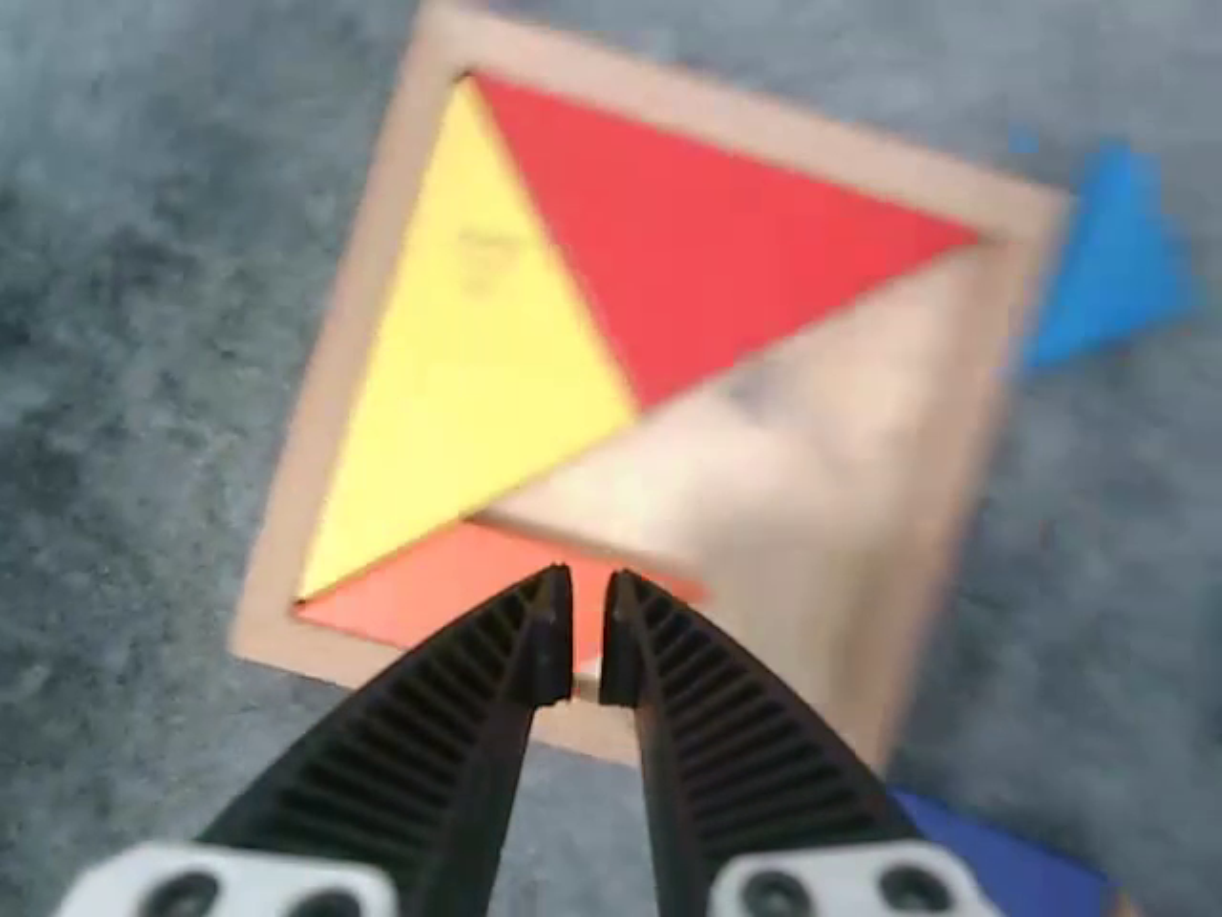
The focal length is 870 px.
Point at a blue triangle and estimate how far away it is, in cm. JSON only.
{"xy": [1108, 251], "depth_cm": 15.6}
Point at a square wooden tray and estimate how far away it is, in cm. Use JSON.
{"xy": [354, 335], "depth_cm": 15.6}
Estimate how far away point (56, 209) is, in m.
0.165
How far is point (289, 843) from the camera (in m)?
0.078
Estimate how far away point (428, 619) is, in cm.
15.9
